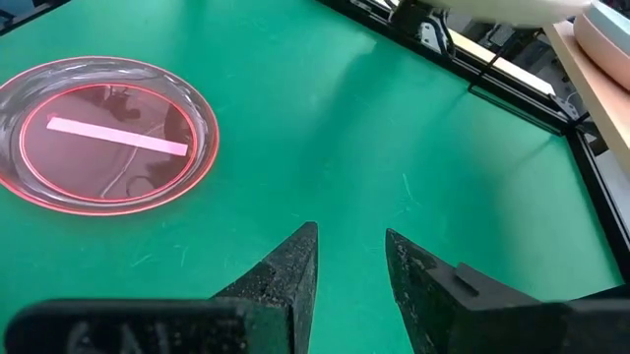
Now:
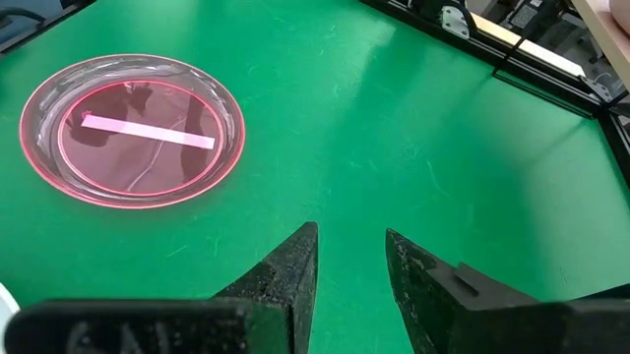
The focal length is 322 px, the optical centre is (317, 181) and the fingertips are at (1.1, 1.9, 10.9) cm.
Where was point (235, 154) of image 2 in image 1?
[208, 161]
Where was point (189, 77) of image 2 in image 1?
[163, 81]
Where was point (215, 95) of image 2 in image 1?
[189, 101]
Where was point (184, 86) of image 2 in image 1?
[157, 90]
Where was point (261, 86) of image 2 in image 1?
[238, 93]
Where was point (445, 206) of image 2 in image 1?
[418, 216]
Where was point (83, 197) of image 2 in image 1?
[42, 202]
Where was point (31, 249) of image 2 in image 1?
out of view
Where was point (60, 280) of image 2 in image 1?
[13, 290]
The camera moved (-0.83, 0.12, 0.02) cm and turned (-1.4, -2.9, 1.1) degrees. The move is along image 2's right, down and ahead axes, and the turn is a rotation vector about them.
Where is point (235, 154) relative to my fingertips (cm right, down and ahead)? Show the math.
Match in image 1: (208, 161)
Lens distortion: small
Corrected for the turn = (208, 161) rotated by (1.4, 2.9, -1.1) degrees = (225, 155)
Disparity in x = 225 - 235 = -10 px
Pixels from centre = 225 - 317 = -92 px
Depth = (focal length · move right - pixels from centre · move ahead) / disparity = (322 · (-0.83) - (-92) · 0.02) / (-10) = (-267.26 - (-1.84)) / (-10) = -265.42 / (-10) = 26.5 cm
Right of the camera = (x - centre x) · depth / focal length = (235 - 317) · 26.5 / 322 = -6.7 cm
Down from the camera = (y - centre y) · depth / focal length = (154 - 181) · 26.5 / 322 = -2.2 cm
From the fingertips = (right, down, depth) - fingertips = (-6.7, -2.2, 26.5) - (1.1, 1.9, 10.9) = (-7.8, -4.1, 15.6) cm
Would closing now pinch that exact spot? no
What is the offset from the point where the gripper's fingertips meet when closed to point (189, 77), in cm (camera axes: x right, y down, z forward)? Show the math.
Match in image 1: (163, 81)
Lens distortion: small
Corrected for the turn = (163, 81) rotated by (1.4, 2.9, -1.1) degrees = (180, 77)
Disparity in x = 180 - 189 = -9 px, too small to triangulate
Estimated depth ≈ 29.6 cm
Right of the camera ≈ -11.9 cm
Down from the camera ≈ -9.7 cm
From the fingertips = (right, down, depth) - fingertips = (-11.9, -9.7, 29.6) - (1.1, 1.9, 10.9) = (-13.0, -11.6, 18.7) cm
Would closing now pinch that exact spot? no
